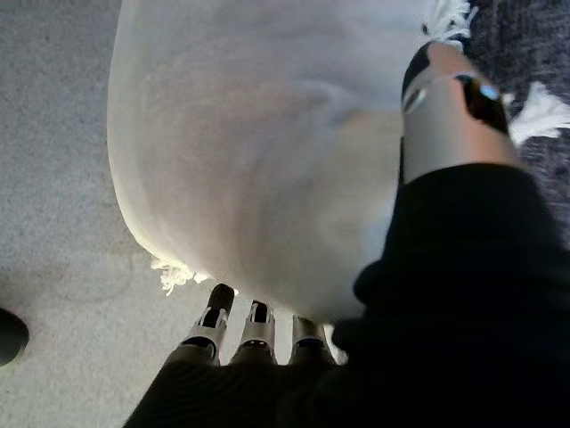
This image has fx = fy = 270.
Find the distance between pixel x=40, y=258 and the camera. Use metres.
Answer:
The camera is 0.323 metres from pixel x=40, y=258.
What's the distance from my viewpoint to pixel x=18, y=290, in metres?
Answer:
0.314 metres or so.
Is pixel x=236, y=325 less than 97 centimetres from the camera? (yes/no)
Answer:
yes
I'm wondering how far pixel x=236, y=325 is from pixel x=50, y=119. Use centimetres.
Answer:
Straight line: 36.5 centimetres.
